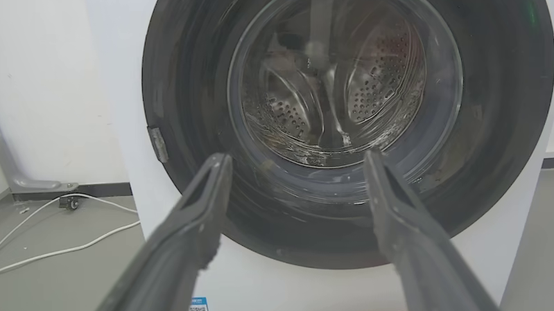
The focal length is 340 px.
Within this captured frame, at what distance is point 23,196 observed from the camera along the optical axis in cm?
120.8

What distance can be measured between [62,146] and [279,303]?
92.3 cm

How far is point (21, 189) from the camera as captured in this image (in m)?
1.181

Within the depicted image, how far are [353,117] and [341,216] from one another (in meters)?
0.149

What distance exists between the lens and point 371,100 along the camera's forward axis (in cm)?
49.3

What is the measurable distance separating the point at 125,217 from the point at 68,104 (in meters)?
0.386

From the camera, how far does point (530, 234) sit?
85.2cm

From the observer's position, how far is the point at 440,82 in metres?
0.449

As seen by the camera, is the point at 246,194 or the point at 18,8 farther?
the point at 18,8

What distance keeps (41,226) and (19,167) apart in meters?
0.238

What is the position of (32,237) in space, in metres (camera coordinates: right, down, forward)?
(-0.724, 0.243, 1.063)

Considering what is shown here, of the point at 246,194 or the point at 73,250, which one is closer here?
the point at 246,194

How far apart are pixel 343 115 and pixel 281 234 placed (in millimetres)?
198

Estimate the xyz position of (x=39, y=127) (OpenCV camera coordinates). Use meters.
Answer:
(-0.746, -0.090, 1.113)

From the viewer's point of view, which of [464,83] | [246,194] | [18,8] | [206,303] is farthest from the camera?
[18,8]

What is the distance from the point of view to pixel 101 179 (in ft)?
3.923

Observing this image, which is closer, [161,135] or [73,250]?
[161,135]

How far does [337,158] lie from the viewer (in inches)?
21.11

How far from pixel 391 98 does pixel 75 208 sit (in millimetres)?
1111

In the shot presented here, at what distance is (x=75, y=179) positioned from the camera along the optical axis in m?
1.198

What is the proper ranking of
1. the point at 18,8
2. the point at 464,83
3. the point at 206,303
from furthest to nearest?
the point at 18,8, the point at 206,303, the point at 464,83

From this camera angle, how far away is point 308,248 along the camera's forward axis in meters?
0.500

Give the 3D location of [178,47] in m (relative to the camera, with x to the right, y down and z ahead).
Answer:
(-0.113, -0.125, 0.396)
